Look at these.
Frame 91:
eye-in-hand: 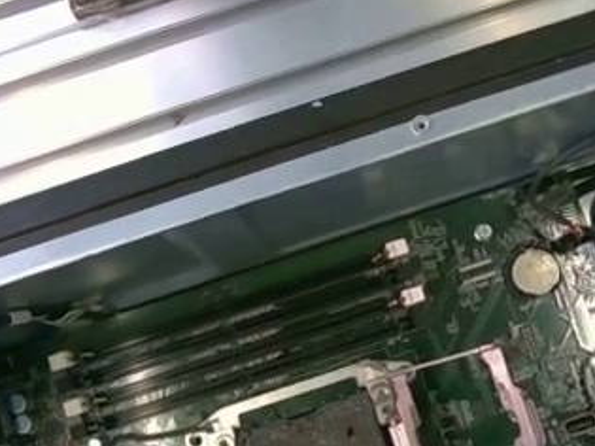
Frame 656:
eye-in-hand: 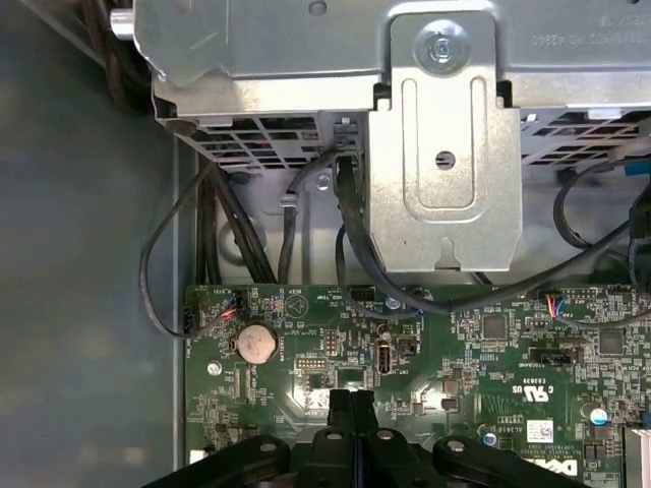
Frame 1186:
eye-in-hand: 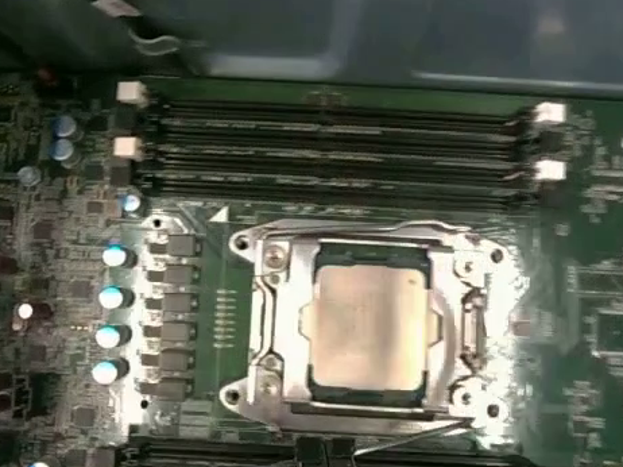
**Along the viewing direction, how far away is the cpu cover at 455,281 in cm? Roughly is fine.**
About 19 cm

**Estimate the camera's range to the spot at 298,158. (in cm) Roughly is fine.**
About 20 cm

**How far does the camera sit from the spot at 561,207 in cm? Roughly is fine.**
About 20 cm

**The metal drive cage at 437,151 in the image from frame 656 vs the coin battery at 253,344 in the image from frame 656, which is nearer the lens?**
The metal drive cage

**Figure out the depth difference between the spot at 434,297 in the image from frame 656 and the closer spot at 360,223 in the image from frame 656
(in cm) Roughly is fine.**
About 7 cm

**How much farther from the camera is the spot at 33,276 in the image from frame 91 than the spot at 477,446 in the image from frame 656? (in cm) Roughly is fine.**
8 cm

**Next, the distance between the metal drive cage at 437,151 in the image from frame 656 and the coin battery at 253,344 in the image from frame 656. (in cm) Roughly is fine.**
About 13 cm

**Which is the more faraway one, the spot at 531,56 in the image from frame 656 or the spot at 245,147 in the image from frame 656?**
The spot at 245,147 in the image from frame 656

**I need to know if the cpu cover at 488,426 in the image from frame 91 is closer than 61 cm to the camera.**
Yes

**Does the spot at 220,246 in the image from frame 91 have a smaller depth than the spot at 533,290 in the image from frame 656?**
No

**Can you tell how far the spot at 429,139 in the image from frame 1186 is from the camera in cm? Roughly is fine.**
About 20 cm

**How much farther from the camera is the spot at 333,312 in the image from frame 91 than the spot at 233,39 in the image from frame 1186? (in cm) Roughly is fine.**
13 cm

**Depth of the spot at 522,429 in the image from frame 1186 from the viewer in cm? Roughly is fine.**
About 19 cm

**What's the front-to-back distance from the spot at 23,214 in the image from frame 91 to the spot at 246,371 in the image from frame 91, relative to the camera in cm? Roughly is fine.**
About 14 cm

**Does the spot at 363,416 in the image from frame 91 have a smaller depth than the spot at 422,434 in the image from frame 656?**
No

